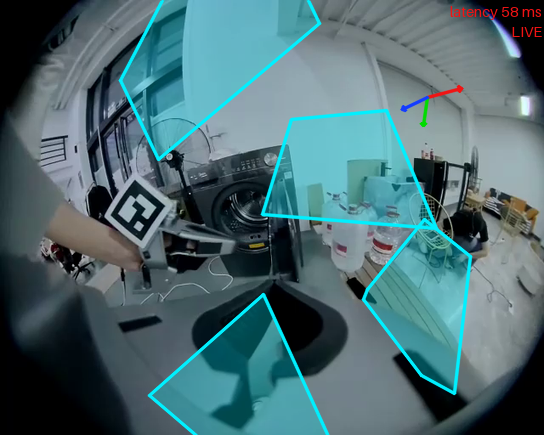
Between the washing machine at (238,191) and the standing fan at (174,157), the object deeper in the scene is the standing fan.
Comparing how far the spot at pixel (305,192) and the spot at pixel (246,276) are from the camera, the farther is the spot at pixel (305,192).
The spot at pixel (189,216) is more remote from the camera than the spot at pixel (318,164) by 0.38 meters.
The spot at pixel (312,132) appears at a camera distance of 1.20 meters.
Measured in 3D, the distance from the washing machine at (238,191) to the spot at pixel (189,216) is 1.50 meters.
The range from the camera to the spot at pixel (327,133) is 1.20 meters.
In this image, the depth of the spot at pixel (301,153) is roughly 1.29 meters.
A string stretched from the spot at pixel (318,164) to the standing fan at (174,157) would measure 1.50 meters.
